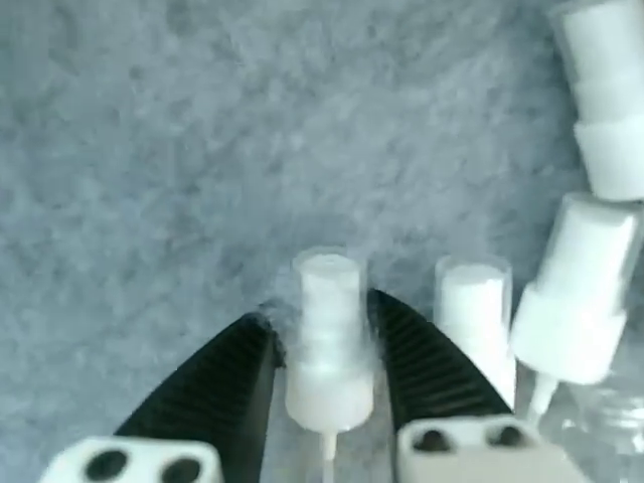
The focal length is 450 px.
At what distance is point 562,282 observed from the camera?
0.331 ft

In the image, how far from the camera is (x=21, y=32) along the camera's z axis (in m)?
0.098

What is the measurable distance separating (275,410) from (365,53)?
0.098 metres

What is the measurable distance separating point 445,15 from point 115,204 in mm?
87

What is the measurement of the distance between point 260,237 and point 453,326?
0.167 ft

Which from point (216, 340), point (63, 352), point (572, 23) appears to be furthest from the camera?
point (63, 352)

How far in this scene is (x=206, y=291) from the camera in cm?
12.0

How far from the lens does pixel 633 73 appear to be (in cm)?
8.3

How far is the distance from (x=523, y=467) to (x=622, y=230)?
5.5cm

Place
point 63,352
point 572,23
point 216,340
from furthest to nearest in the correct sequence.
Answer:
point 63,352, point 216,340, point 572,23

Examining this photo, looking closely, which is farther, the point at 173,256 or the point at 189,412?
the point at 173,256

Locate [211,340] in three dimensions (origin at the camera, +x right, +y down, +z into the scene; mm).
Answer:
(-26, 24, 110)

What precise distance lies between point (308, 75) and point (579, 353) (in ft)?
0.281

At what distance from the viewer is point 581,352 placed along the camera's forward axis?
10.2 cm

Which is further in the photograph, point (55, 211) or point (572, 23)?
point (55, 211)

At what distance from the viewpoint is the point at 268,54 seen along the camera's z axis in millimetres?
98

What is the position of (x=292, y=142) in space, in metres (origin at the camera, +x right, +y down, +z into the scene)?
(-0.007, -0.023, 0.105)

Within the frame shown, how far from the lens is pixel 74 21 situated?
97mm

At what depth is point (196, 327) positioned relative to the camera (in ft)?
0.409

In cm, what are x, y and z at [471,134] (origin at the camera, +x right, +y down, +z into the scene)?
(3.4, -2.4, 10.2)

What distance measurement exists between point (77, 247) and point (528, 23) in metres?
0.117

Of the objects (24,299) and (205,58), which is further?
(24,299)

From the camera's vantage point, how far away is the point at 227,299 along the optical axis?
121 mm
